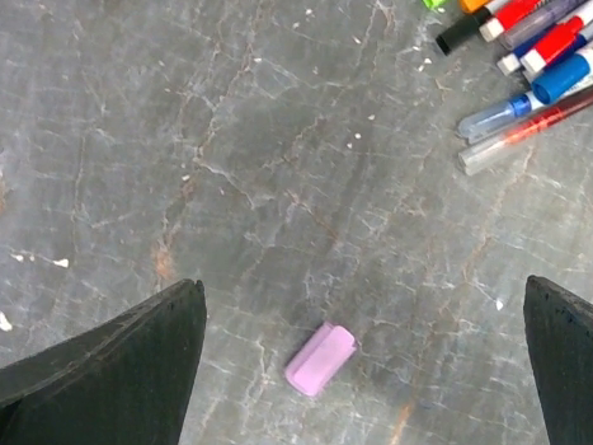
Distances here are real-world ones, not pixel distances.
Prompt: How far from the spot at 227,66 is the spot at 136,341?
Response: Around 24.2 cm

Prompt: What depth would a depth sensor at the camera report for the spot at 48,94?
Response: Around 33.0 cm

Prompt: Could you work out the distance between the spot at 43,396 and the spot at 418,443?
Response: Around 28.8 cm

